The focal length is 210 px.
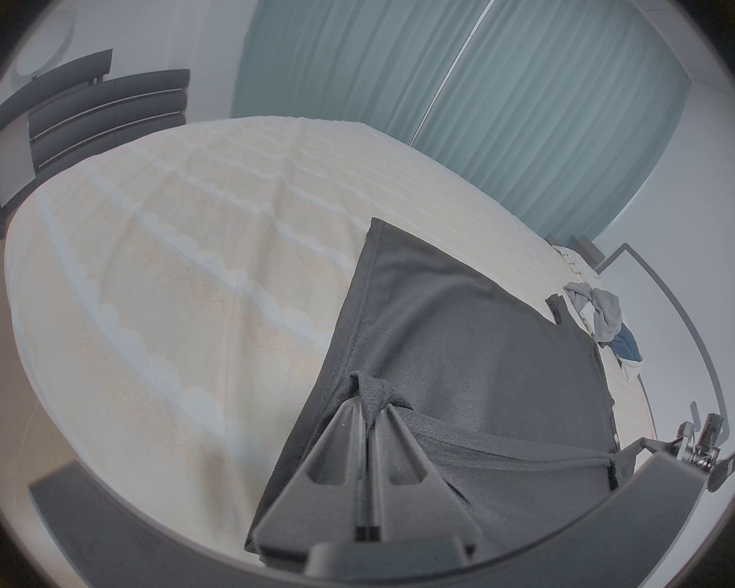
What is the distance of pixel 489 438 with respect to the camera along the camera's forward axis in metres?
0.12

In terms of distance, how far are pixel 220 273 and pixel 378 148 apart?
709 millimetres

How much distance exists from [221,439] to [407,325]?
0.14 meters

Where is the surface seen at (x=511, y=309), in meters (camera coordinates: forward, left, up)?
(0.249, -0.192, -0.020)

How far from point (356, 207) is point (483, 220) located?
1.497 feet

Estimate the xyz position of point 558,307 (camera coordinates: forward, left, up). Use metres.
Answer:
(0.338, -0.389, -0.026)

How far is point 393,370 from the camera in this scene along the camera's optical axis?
0.421ft

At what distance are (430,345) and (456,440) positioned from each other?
2.72 inches

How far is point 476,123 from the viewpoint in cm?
104.3

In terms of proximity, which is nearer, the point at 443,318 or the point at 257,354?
the point at 257,354

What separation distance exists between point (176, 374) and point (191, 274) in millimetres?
70

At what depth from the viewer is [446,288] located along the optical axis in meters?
0.21

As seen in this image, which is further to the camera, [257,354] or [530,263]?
[530,263]

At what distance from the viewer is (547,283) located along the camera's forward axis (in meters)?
0.47

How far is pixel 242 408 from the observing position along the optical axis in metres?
0.09

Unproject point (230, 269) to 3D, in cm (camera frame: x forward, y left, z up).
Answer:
(13.5, 9.8, 1.8)

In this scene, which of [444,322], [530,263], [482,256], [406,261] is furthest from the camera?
[530,263]

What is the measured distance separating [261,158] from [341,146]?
0.921 ft

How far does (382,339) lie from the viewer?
139mm

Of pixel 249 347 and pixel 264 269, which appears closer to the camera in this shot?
pixel 249 347

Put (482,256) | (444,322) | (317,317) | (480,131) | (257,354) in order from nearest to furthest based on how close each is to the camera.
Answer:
(257,354) → (317,317) → (444,322) → (482,256) → (480,131)

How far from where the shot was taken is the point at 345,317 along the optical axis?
0.494 ft

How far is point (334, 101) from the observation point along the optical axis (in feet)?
3.89
